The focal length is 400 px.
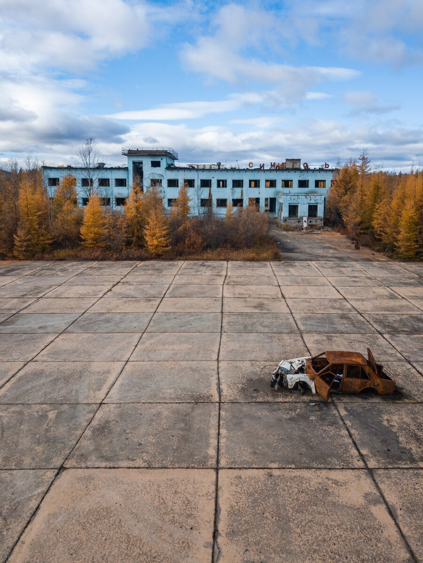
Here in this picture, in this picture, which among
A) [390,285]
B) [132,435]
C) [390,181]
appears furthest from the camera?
[390,181]

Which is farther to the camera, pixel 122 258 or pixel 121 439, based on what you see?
pixel 122 258

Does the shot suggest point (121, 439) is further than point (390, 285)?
No

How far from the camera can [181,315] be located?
15477 mm

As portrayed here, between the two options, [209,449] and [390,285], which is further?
[390,285]

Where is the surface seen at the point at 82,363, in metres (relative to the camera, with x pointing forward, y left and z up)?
(11.26, 3.67, -2.34)

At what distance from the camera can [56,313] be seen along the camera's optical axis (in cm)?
1591

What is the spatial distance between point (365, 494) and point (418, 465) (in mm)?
1384

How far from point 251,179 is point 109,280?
117 ft

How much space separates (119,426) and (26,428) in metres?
1.92

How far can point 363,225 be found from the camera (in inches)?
1485

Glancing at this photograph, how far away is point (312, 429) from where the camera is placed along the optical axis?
8.12m

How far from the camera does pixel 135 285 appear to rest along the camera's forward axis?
20.2 meters

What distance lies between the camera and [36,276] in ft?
74.0

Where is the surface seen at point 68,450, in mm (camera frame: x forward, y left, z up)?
(7520, 2704, -3211)

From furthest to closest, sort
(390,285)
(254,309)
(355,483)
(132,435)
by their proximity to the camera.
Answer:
(390,285) → (254,309) → (132,435) → (355,483)

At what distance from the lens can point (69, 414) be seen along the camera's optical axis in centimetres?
875

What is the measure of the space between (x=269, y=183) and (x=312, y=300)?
38268 mm

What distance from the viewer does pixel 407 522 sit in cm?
588

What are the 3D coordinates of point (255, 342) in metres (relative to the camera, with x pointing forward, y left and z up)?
(12.64, -1.42, -1.95)

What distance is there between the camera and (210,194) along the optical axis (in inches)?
2044

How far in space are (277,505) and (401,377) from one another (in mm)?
5732

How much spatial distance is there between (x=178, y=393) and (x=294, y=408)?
2737 mm
